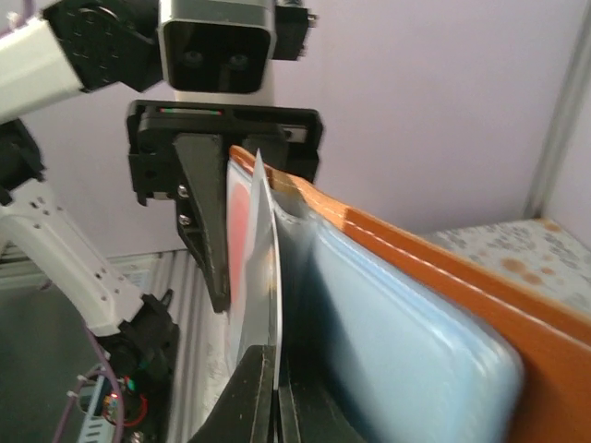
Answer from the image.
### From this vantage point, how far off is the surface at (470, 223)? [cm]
88.4 centimeters

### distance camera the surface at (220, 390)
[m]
0.561 meters

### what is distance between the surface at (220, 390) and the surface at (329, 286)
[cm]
53.6 centimeters

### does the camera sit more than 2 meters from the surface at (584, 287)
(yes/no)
no

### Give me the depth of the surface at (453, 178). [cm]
81.2 centimeters

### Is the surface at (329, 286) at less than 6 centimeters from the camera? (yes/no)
no

